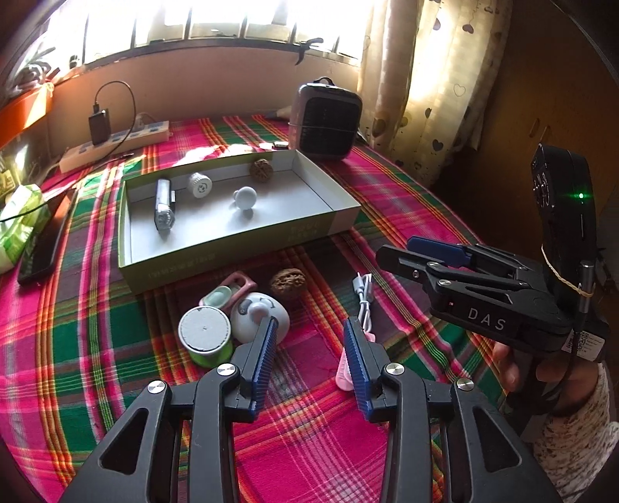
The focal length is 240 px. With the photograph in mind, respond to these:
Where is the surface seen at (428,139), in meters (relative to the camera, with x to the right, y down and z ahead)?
(0.468, -0.486, 0.757)

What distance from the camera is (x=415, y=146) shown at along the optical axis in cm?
80.9

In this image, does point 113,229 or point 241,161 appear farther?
point 241,161

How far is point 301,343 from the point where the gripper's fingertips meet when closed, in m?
0.051

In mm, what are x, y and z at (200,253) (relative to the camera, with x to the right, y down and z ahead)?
(-85, -8, 174)

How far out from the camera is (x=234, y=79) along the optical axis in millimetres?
446

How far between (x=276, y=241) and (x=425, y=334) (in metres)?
0.166

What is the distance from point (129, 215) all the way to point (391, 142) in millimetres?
590

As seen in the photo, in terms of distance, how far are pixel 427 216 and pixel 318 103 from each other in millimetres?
249

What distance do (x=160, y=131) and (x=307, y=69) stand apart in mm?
432

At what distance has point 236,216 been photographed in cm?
24.9

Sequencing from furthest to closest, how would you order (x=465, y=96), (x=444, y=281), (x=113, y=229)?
(x=465, y=96), (x=113, y=229), (x=444, y=281)

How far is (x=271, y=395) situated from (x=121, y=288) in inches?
6.15

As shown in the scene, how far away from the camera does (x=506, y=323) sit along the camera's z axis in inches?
3.14

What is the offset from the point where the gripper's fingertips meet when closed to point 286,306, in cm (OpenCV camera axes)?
(-1.9, 0.0, 6.3)

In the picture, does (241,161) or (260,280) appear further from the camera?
(241,161)

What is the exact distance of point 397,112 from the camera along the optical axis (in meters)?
0.470

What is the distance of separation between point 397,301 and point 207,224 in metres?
0.208

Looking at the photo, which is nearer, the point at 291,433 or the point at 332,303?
the point at 291,433

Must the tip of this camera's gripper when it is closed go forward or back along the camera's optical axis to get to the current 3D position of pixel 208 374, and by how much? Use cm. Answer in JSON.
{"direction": "back", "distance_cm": 5.8}

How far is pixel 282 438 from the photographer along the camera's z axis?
12.4cm

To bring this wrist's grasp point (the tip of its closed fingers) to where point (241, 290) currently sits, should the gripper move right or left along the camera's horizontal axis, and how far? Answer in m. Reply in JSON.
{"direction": "left", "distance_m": 0.050}

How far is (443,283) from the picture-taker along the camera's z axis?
106mm

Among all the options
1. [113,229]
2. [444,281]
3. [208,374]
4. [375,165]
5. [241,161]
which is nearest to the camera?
[208,374]

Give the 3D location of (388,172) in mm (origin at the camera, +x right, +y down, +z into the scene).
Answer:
(156, -179, 430)

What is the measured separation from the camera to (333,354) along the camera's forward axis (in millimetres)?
173

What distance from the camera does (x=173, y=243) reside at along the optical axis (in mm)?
206
